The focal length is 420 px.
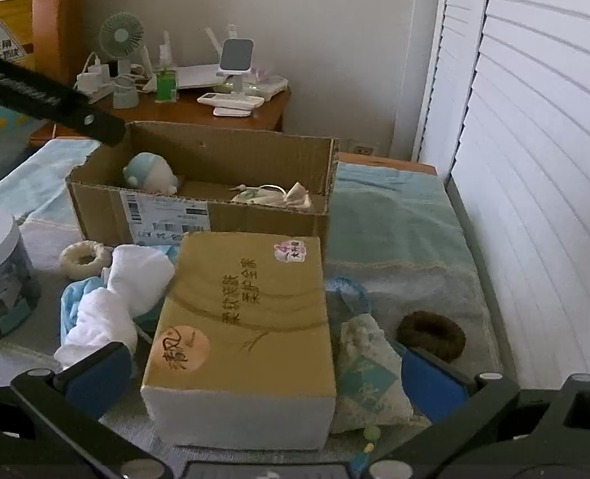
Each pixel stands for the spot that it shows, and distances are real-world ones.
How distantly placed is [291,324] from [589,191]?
8.16 inches

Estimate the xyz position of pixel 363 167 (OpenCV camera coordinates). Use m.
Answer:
(0.086, -0.089, 0.516)

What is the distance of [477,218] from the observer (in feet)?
1.436

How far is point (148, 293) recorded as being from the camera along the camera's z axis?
0.240 m

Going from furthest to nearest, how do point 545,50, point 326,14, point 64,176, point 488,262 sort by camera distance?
point 326,14
point 64,176
point 488,262
point 545,50

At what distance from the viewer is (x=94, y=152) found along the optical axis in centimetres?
36.3

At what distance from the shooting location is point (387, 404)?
22.5 centimetres

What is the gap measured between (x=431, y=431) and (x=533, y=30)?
378mm

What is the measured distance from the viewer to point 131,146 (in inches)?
17.17

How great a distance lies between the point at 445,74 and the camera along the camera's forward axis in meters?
0.780

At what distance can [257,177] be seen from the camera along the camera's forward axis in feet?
1.451

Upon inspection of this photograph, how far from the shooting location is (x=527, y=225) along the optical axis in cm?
31.3

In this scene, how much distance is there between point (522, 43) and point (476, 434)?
15.47 inches

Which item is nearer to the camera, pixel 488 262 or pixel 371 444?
pixel 371 444

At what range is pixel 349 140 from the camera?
3.592 feet

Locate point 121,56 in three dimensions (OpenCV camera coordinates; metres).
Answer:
(-0.370, -0.401, 0.797)

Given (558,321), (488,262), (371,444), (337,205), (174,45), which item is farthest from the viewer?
(174,45)

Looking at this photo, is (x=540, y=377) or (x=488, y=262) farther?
(x=488, y=262)

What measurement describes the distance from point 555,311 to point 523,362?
0.176ft

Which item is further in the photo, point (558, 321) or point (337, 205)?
point (337, 205)

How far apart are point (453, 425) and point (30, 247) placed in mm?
409

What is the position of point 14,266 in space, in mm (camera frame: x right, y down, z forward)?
(-212, 19, 268)

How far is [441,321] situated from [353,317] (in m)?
0.065
